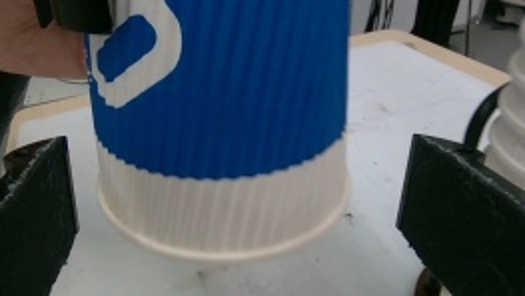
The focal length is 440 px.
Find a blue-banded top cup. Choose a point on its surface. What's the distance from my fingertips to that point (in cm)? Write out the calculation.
Where the fingertips would meet: pixel (237, 210), depth ≈ 11.2 cm
Blue-banded top cup: pixel (220, 61), depth ≈ 8.0 cm
Ahead = object depth - fingertip depth = 8.0 - 11.2 = -3.2 cm
Right of the fingertips ≈ -0.6 cm
Down from the fingertips ≈ -2.9 cm
Distance = √(ahead² + right² + down²) = √((-3.2)² + (-0.6)² + (-2.9)²) = 4.4 cm
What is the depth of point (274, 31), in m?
0.078
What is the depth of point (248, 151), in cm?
8.8
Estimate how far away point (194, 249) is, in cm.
9.9
